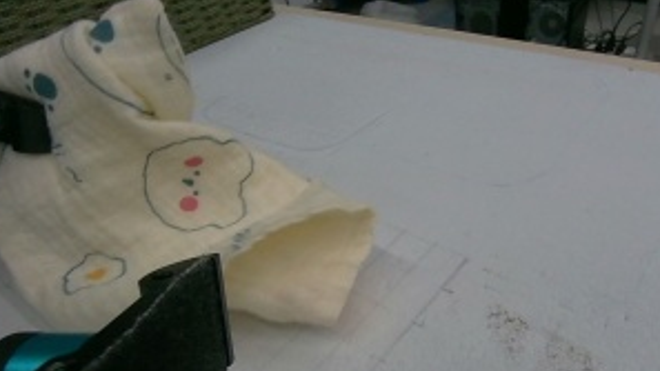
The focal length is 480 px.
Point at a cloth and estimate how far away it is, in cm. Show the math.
Position in the image: (152, 192)
Edges: (39, 309), (217, 129)
Size in the image = √((217 − 39)² + (309 − 129)²) = 253 px
True size ≈ 10.9 cm
Distance from the camera = focal length × true size ÷ size in the image = 480 × 10.9 ÷ 253 = 20.7 cm
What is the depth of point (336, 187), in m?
0.295
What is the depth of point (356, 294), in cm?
22.8
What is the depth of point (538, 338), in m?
0.201
